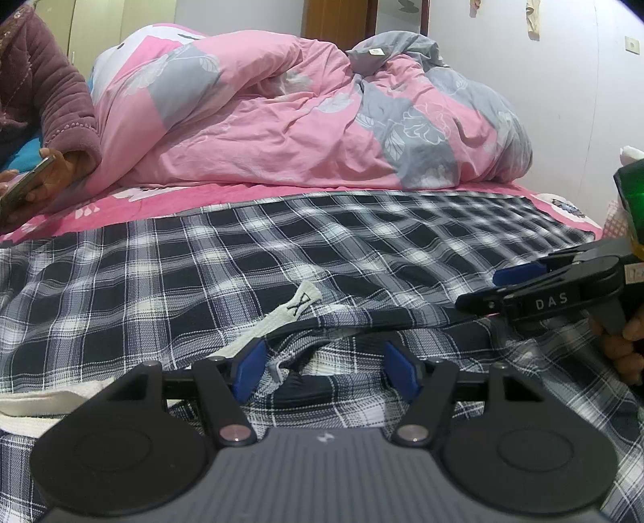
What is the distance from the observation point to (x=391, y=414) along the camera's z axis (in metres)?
0.129

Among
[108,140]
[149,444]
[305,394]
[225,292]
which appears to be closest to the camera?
[149,444]

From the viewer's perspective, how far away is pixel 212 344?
0.154 m

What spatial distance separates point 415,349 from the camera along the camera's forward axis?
168 mm

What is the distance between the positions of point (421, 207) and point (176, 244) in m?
0.317

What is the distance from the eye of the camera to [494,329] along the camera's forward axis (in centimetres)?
18.4

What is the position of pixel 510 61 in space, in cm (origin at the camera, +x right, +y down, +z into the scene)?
(106.5, -122.0, 115.2)

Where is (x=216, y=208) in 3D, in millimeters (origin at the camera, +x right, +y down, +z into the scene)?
(-128, -77, 334)

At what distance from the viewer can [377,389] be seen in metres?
0.142

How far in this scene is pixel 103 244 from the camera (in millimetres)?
245

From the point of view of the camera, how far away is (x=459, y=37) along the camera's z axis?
1.375 meters

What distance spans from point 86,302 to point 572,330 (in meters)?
0.384

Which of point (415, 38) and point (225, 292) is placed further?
point (415, 38)

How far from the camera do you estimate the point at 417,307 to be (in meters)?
0.200

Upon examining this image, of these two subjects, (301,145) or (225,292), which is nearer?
(225,292)

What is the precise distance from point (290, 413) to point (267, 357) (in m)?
0.032

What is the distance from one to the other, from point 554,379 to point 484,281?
0.379ft

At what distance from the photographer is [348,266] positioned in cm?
24.6

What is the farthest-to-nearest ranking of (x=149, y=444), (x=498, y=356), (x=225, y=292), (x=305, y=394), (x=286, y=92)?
(x=286, y=92) > (x=225, y=292) > (x=498, y=356) > (x=305, y=394) > (x=149, y=444)

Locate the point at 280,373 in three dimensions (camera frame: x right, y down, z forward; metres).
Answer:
(-0.022, 0.049, 0.140)

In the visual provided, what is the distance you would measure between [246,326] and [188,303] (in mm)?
51

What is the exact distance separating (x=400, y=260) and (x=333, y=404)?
16.2 cm

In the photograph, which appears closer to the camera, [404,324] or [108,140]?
[404,324]
